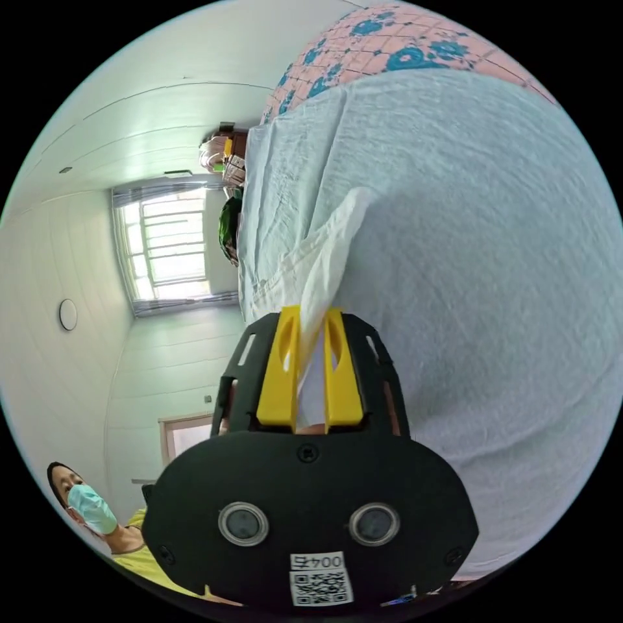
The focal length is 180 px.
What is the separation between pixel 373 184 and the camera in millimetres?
137

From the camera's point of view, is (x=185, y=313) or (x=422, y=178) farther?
(x=185, y=313)

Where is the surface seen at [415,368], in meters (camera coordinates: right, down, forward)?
(0.084, 0.042, 0.131)

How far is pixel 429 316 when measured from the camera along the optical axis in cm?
11.8

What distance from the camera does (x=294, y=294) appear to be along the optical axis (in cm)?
31.2

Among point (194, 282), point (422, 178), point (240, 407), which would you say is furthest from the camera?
point (194, 282)

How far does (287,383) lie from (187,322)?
4416 millimetres

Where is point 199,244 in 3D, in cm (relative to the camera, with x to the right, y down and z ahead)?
(-240.8, -154.2, 324.2)

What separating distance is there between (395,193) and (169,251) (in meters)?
4.446

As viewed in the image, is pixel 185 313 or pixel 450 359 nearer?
pixel 450 359

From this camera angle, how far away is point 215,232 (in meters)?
3.190

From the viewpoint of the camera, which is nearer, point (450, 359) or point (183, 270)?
point (450, 359)

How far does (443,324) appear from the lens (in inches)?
4.25

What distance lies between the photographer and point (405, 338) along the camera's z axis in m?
0.138

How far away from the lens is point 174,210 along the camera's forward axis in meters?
2.597

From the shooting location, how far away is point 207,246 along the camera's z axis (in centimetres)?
328.9

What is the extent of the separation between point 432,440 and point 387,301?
130 mm

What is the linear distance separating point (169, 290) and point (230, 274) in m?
1.571

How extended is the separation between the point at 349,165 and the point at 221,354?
3482mm

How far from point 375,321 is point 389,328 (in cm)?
1.4

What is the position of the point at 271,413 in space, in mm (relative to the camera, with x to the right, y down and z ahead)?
(-15, 36, 61)

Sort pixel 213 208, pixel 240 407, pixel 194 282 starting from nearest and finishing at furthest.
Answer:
pixel 240 407 < pixel 213 208 < pixel 194 282

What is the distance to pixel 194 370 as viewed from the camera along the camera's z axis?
2679mm
